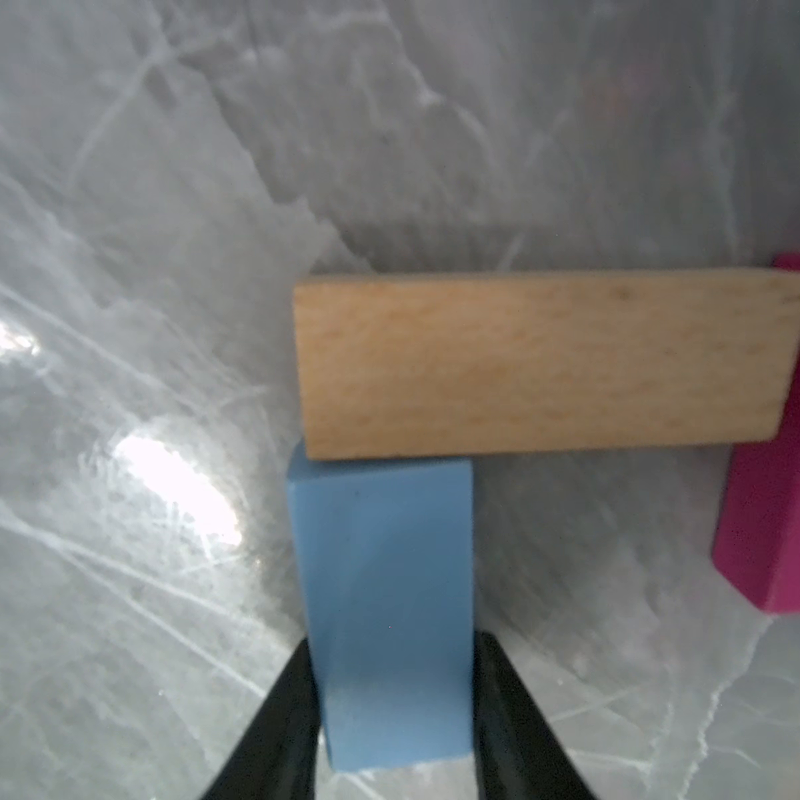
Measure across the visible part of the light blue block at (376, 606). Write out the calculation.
True size ≈ 2.8 cm
Edge pixels: (305, 607), (473, 606)
Size in pixels = √((473 − 305)² + (607 − 606)²) = 168 px
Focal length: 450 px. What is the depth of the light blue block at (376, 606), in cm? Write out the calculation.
Depth = focal length × true size / size in pixels = 450 × 2.8 / 168 = 7.5 cm
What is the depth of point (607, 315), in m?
0.06
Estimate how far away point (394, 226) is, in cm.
6.9
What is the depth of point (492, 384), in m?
0.06
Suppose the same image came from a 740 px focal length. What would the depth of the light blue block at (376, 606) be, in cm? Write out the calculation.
Depth = focal length × true size / size in pixels = 740 × 2.8 / 168 = 12.3 cm
